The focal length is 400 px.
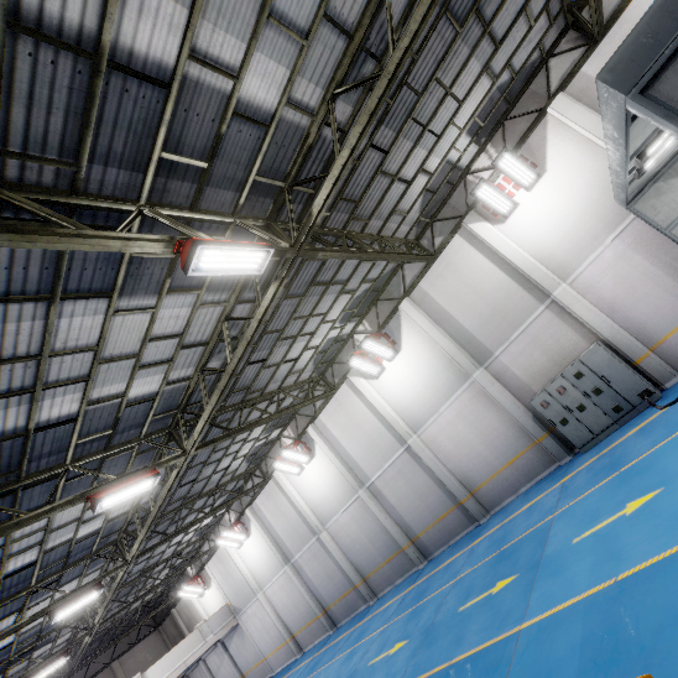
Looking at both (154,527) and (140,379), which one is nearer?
(140,379)

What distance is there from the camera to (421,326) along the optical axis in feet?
49.5

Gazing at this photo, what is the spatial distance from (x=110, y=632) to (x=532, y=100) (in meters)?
39.1

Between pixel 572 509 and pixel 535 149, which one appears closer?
pixel 572 509

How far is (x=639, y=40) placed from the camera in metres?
3.28

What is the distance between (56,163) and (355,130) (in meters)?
4.69

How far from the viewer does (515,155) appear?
38.3 ft

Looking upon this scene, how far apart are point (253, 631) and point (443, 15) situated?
31.6 m

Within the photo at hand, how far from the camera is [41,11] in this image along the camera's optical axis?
14.8 ft

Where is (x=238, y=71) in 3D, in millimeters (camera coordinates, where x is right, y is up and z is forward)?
(-1532, 4121, 6273)

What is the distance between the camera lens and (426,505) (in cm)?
1637

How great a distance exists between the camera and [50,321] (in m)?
7.20

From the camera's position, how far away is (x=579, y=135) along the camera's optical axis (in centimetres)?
1143

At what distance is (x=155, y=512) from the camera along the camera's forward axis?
14.2 m

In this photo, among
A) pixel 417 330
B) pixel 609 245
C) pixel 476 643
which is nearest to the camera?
pixel 476 643

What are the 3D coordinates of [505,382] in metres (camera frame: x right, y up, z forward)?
(5.93, -1.56, 13.71)

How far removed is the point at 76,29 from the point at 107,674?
4086 cm

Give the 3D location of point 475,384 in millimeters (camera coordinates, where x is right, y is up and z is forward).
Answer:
(5092, -1677, 14365)

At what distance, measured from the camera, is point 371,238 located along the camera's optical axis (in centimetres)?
1237

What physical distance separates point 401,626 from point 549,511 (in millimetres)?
6098

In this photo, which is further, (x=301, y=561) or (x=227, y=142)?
(x=301, y=561)

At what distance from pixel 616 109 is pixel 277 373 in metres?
13.2

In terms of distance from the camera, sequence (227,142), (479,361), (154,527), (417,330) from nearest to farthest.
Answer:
(227,142), (479,361), (417,330), (154,527)
